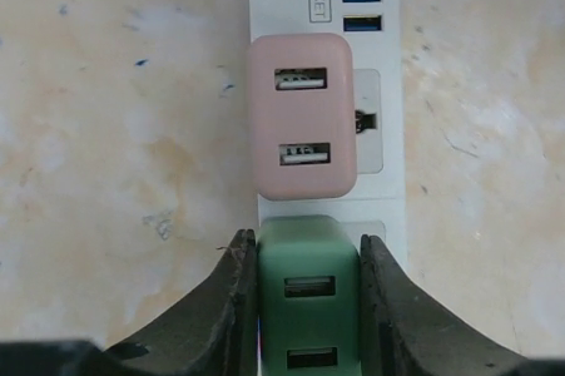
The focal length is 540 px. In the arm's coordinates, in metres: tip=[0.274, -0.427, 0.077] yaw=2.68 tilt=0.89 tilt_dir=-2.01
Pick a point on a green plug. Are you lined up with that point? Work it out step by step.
Green plug: at (307, 253)
Spot straight below the gripper: (314, 249)
Gap right in the picture ~ -0.001 m
Gap up in the picture ~ 0.000 m
Picture right, in the arm's axes = (cos(yaw), sin(yaw)) = (cos(2.68), sin(2.68)) = (-0.895, 0.445)
Picture up, in the arm's axes = (-sin(yaw), cos(yaw)) = (-0.445, -0.895)
Move = gap right * picture right + gap up * picture up = -0.001 * (-0.895, 0.445) + 0.000 * (-0.445, -0.895) = (0.001, 0.000) m
Target = tip + move = (0.274, -0.427) + (0.001, 0.000) = (0.275, -0.427) m
Length of the move = sqrt(0.001**2 + 0.000**2) = 0.001 m
Lined up (within 0.02 m)? 0.001 < 0.02, so yes
